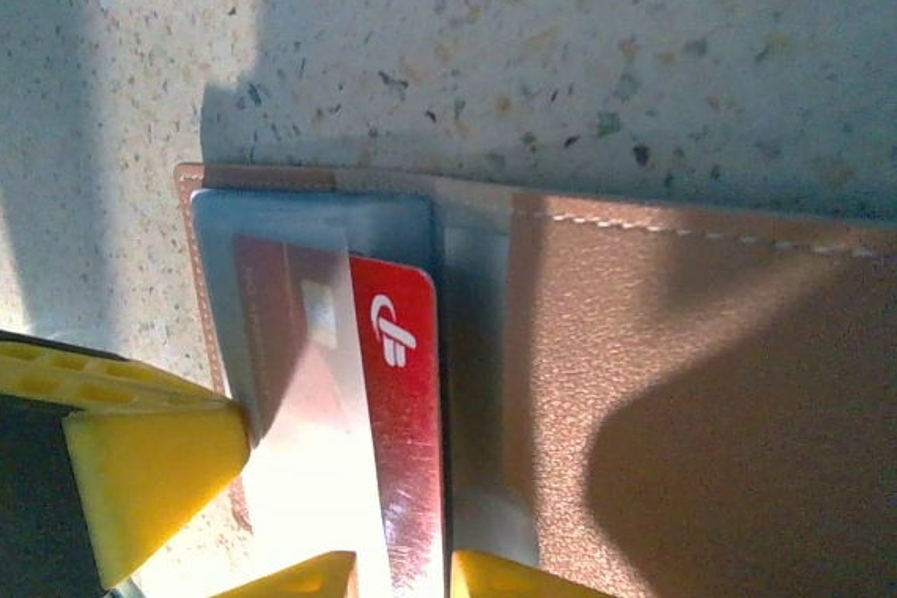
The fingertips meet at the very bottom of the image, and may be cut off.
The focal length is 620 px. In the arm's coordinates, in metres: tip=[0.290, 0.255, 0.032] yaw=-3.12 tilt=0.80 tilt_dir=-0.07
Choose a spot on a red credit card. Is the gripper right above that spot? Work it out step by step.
Red credit card: pixel (405, 381)
Going straight down, the gripper lands at: (492, 519)
Offset right in the picture ≈ -0.009 m
Offset up in the picture ≈ 0.027 m
Picture right, in the arm's axes = (cos(yaw), sin(yaw)) = (cos(-3.12), sin(-3.12)) = (-1.000, -0.022)
Picture up, in the arm's axes = (-sin(yaw), cos(yaw)) = (0.022, -1.000)
Move = offset right × picture right + offset up × picture up = -0.009 × (-1.000, -0.022) + 0.027 × (0.022, -1.000) = (0.010, -0.027) m
Goal = tip + move = (0.290, 0.255) + (0.010, -0.027) = (0.300, 0.228) m
Length of the move = √(0.010² + (-0.027)²) = 0.029 m
Lined up (within 0.02 m)? 0.029 ≥ 0.02, so no
